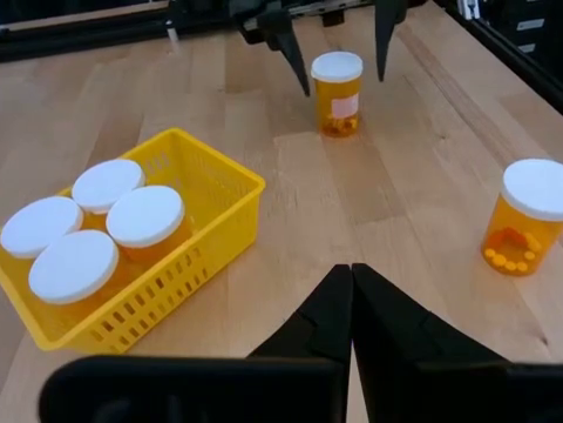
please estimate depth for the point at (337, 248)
0.273 metres

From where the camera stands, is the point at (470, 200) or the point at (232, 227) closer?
The point at (232, 227)

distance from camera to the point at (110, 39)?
0.588 metres

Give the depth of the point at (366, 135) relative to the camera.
0.362 metres

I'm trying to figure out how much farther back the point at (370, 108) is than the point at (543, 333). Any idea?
0.183 metres

